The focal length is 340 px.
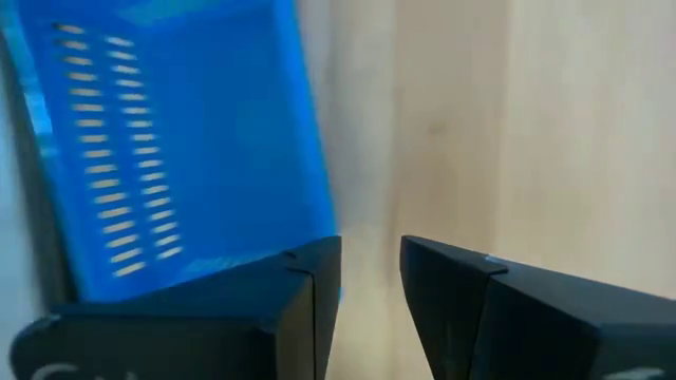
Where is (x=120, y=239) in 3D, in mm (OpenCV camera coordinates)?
(-106, 22, 163)

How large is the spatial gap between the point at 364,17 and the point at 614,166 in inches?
5.21

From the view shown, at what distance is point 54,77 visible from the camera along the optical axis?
0.484ft

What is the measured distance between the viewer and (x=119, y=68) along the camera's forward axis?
176 millimetres

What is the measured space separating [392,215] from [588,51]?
0.112 meters

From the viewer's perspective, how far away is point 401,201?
17.3 cm

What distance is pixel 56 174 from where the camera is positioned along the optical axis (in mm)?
143

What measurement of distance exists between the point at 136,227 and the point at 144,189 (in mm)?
20

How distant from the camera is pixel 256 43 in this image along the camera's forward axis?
17.8 centimetres

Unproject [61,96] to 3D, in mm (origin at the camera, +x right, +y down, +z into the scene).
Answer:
(-123, -43, 149)

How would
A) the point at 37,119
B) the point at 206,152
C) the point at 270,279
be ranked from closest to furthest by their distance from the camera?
the point at 270,279 → the point at 37,119 → the point at 206,152

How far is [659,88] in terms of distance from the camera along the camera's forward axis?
14.2cm

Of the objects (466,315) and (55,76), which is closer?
(466,315)

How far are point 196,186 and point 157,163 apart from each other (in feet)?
0.079

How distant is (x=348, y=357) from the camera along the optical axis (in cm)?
19.0

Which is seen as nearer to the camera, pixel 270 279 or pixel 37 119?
pixel 270 279

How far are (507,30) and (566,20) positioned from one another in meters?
0.024

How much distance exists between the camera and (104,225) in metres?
0.157

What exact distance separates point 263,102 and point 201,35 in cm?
5.3

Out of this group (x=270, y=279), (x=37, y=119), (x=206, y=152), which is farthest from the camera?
(x=206, y=152)

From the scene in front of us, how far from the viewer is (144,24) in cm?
18.4

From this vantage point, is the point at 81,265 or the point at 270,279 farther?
the point at 81,265

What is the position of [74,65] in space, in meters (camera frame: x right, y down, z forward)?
(-0.123, -0.059, 0.156)
